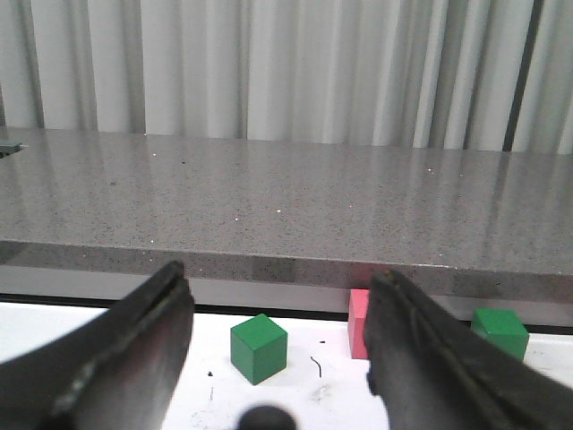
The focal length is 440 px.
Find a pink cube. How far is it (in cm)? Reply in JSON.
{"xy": [359, 296], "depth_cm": 55.7}
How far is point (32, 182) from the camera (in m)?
0.81
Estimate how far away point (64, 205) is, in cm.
71.4
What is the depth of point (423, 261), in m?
0.58
